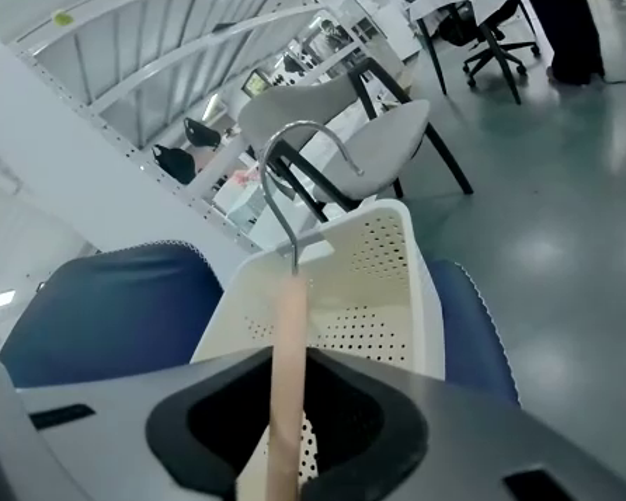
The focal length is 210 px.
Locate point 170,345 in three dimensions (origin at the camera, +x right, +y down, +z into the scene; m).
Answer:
(-0.226, 0.156, 0.281)

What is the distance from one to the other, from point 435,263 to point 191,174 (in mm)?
1284

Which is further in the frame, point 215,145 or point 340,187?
point 215,145

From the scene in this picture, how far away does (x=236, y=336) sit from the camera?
268 millimetres

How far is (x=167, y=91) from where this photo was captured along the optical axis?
0.714 meters

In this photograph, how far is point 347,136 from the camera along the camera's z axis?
3.636 ft

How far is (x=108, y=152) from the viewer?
0.353 metres

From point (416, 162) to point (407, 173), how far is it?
0.100 metres

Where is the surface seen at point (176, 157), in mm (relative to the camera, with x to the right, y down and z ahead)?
(-784, -539, 1021)

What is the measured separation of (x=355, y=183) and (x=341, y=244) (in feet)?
1.047

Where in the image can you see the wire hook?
(308, 124)

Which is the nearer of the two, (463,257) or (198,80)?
(463,257)

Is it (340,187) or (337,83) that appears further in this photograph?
(337,83)

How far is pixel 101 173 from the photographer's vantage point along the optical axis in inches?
13.66

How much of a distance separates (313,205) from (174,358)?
0.529m

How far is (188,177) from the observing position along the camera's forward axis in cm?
107.7

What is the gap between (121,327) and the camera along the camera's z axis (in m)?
0.244

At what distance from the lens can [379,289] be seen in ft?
0.823
